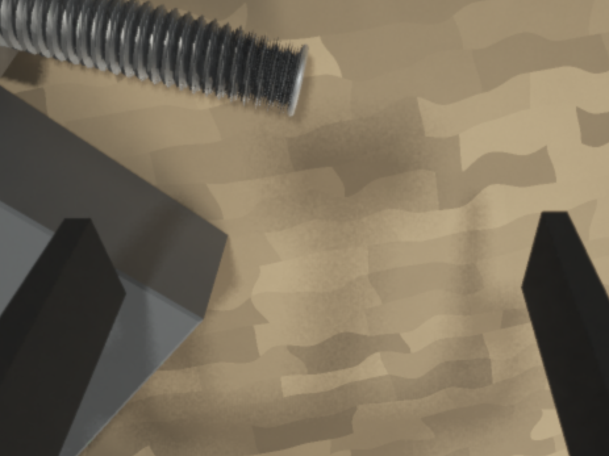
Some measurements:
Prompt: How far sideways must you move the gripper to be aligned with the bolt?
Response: 5.2 centimetres to the left

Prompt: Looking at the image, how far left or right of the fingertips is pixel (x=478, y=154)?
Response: 4.5 centimetres to the right

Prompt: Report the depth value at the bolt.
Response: 12.5 centimetres

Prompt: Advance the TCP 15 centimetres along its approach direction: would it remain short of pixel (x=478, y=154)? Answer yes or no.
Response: no

